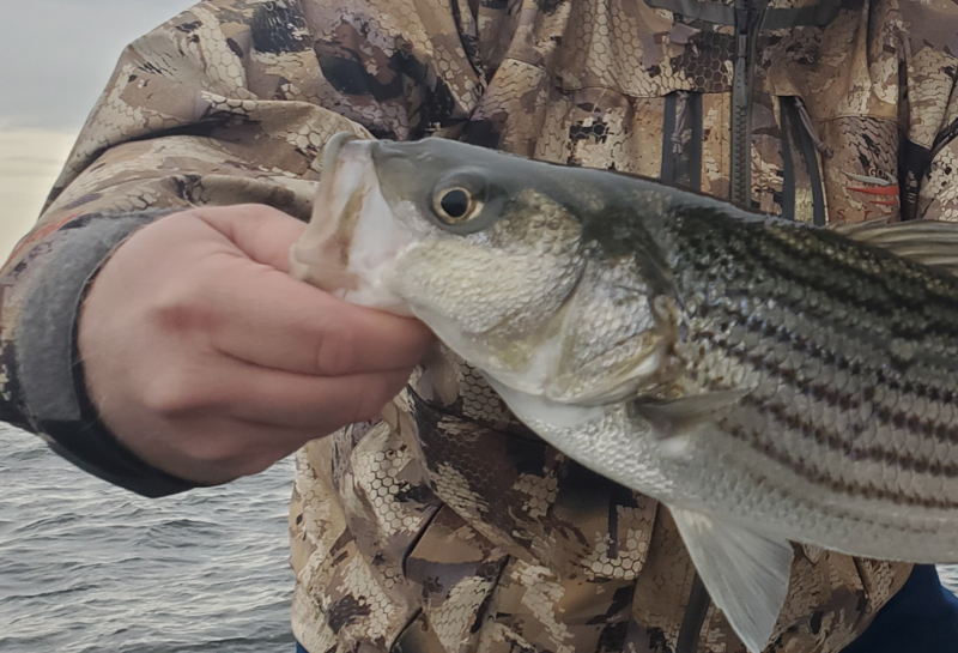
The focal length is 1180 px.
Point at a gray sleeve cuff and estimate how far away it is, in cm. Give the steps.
Position in the image: (64, 364)
Opposite edges: (61, 230), (95, 475)
Size in pixels = √((95 − 61)² + (475 − 230)²) = 247 px
Physical size ≈ 9.5 cm
Distance = focal length × physical size / size in pixels = 1180 × 9.5 / 247 = 45.4 cm
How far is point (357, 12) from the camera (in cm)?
66.8
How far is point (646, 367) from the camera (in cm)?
51.6
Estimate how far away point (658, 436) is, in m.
0.518
